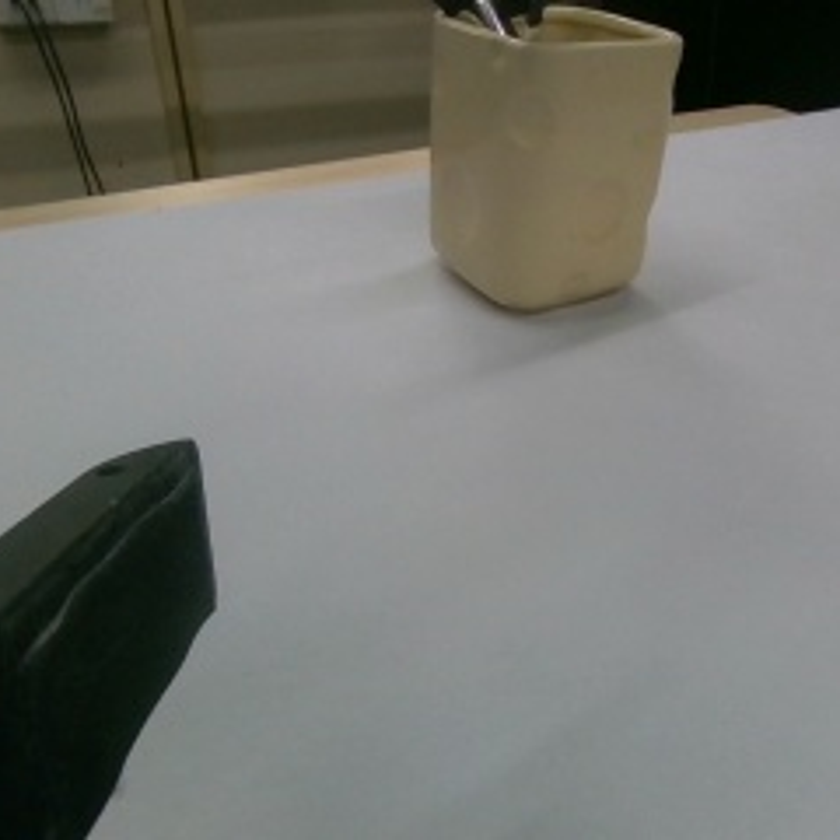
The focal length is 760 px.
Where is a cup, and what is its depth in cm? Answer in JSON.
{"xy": [551, 155], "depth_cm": 28.4}
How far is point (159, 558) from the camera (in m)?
0.080
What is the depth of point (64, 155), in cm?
127.1
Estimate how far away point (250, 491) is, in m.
0.233
